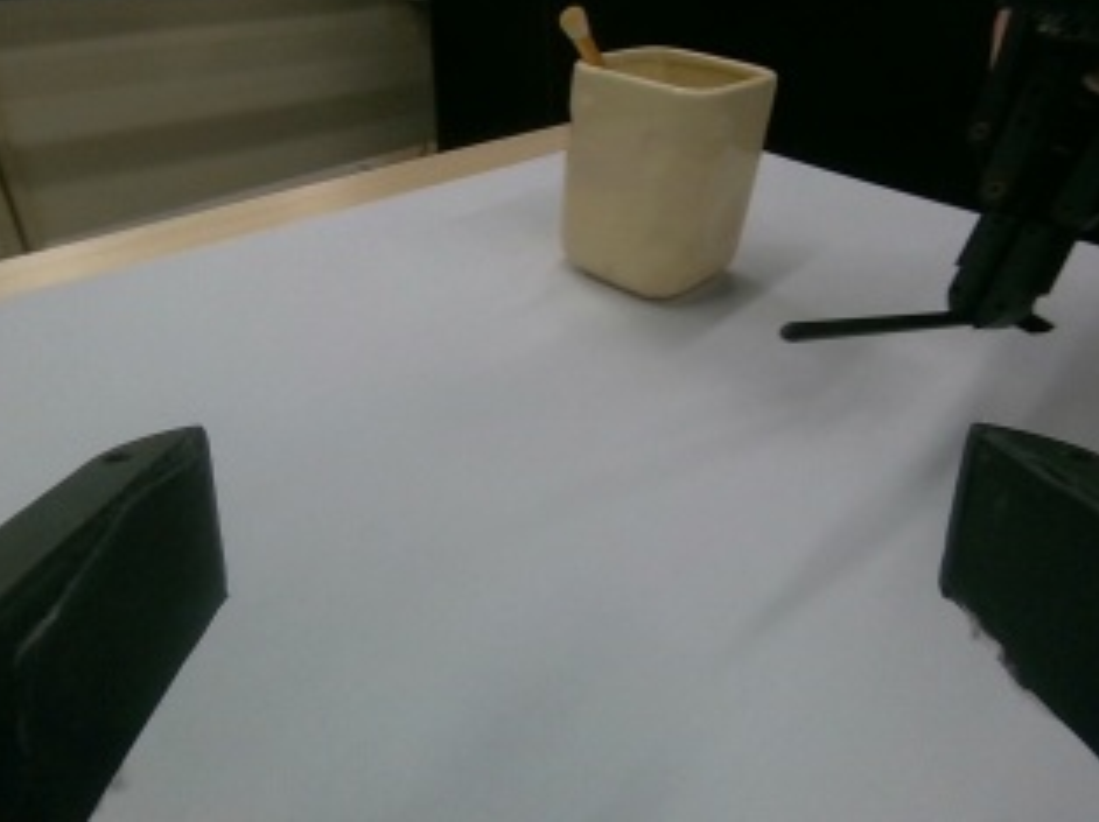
Question: narrower than 200 millimetres, the cup? Return a boolean.
Answer: True

Question: How long is it, the cup, in mm? No need to be exact. Write numbers in words.
Answer: One hundred thirty-seven millimetres.

